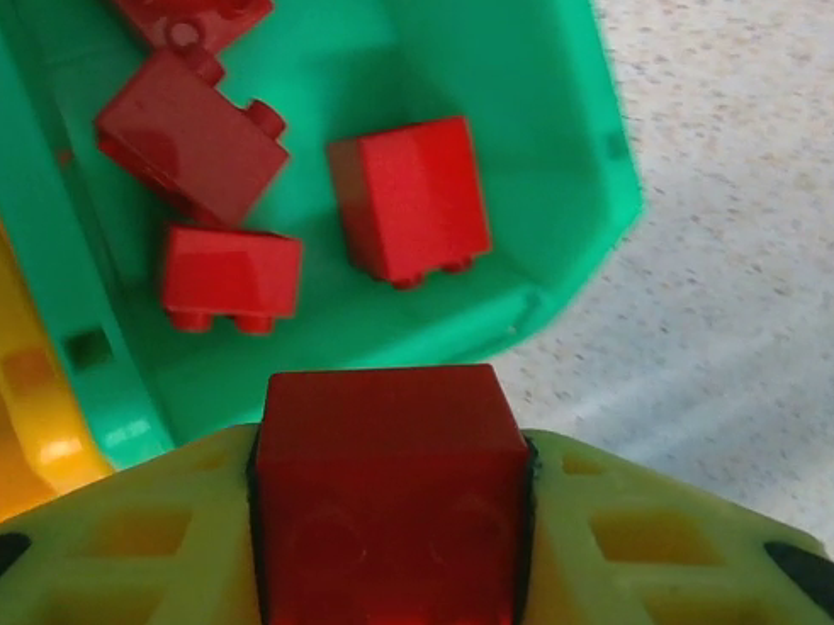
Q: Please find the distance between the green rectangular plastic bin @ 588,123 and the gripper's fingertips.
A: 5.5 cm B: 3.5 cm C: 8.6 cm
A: C
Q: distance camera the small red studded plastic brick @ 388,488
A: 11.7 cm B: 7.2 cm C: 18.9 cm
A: B
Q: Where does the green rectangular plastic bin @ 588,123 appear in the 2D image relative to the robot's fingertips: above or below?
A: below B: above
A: B
